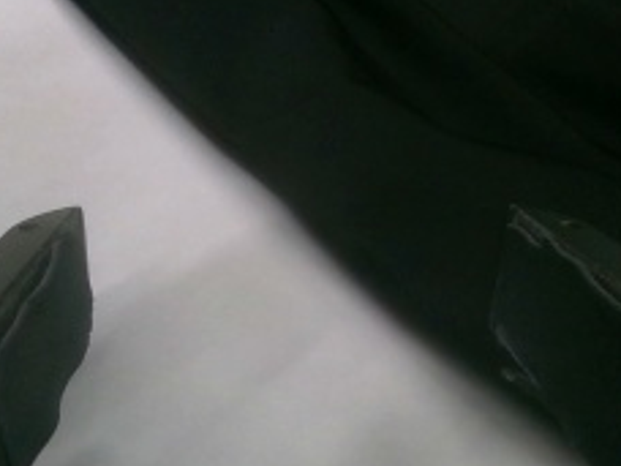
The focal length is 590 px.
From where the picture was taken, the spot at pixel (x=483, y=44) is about 17.7 cm away.
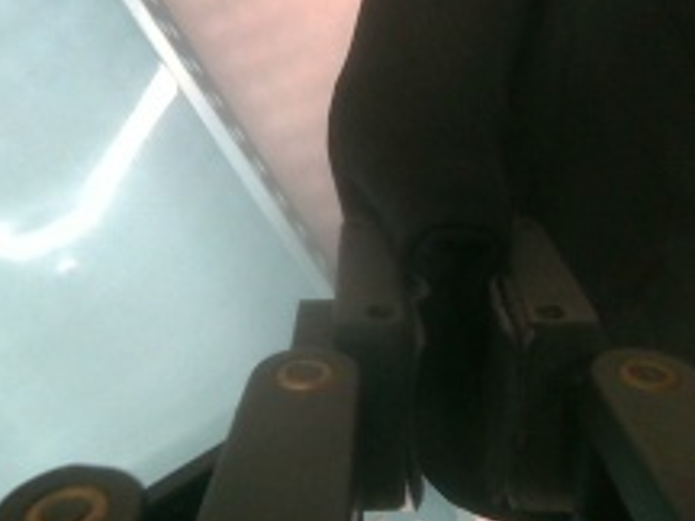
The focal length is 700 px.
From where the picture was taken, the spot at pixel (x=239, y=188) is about 29.2 cm away.
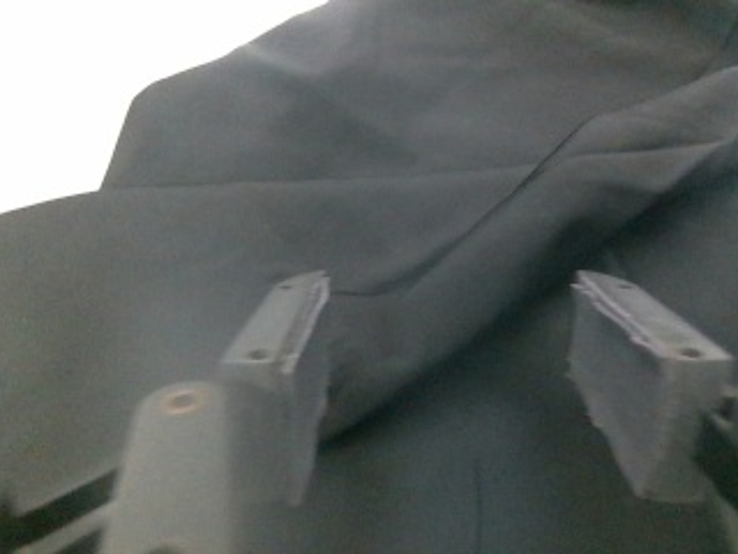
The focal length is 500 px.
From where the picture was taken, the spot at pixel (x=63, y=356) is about 17.7 cm away.
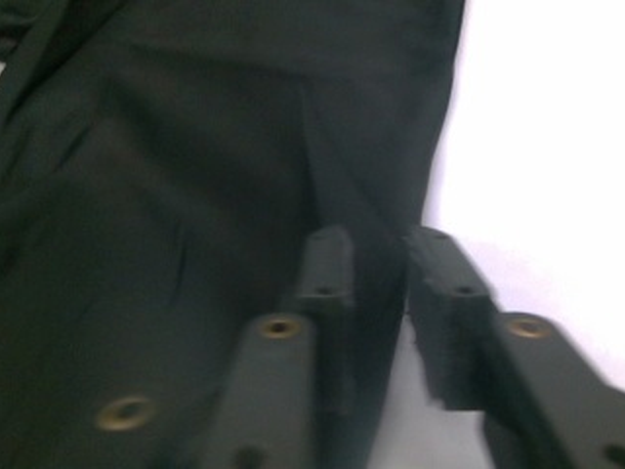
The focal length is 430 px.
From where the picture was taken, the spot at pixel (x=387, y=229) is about 12.6 cm away.
